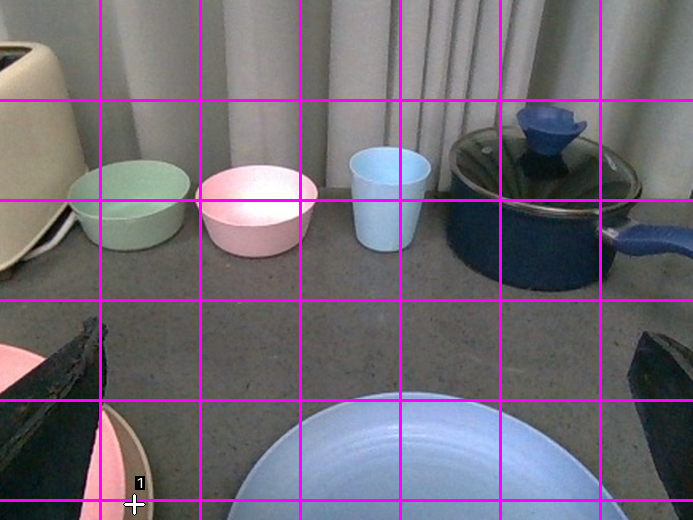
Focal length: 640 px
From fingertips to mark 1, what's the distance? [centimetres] approximately 30.3 cm
